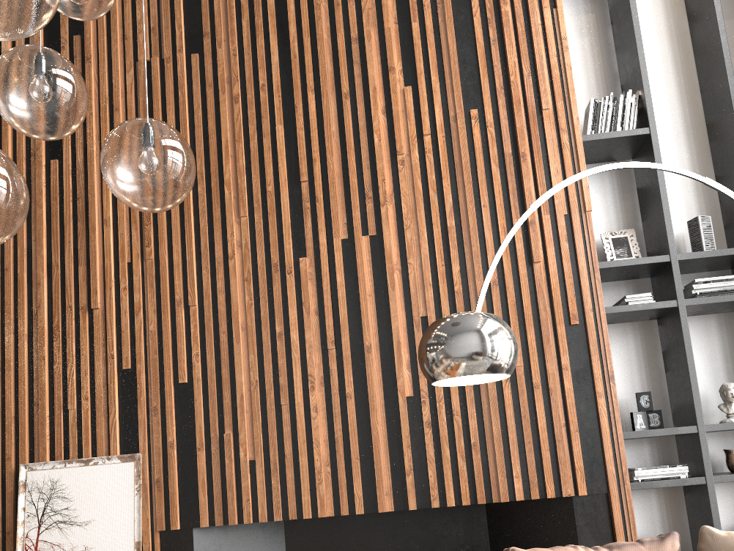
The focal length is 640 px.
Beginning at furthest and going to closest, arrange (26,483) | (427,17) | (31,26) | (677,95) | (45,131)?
(677,95)
(427,17)
(26,483)
(45,131)
(31,26)

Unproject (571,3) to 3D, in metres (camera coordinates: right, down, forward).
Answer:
(1.42, -1.86, 4.80)

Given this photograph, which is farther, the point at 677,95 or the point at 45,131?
the point at 677,95

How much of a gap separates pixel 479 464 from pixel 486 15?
9.04 feet

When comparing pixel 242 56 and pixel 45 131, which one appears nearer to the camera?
pixel 45 131

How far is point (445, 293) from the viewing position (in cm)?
374

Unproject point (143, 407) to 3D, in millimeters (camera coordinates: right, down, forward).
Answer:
(-1309, 764, 3680)

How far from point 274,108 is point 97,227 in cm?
131

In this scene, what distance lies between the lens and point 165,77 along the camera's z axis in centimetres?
428

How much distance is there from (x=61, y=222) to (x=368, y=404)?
2.23 m

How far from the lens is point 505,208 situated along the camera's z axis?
3890 mm

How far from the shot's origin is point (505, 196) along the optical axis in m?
3.91

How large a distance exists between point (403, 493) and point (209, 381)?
1.30m

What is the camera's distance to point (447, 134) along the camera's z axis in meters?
4.05

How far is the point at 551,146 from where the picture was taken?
3964 millimetres

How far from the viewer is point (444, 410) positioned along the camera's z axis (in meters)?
3.54

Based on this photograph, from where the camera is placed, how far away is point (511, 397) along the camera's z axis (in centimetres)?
355

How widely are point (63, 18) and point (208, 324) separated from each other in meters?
2.28

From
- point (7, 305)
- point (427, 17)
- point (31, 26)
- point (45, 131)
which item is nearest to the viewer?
point (31, 26)

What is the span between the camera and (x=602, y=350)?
3593 mm

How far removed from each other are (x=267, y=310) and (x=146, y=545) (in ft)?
4.96

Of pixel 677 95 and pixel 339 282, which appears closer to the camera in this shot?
pixel 339 282

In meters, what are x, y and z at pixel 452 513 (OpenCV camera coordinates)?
(0.53, 1.47, 3.81)
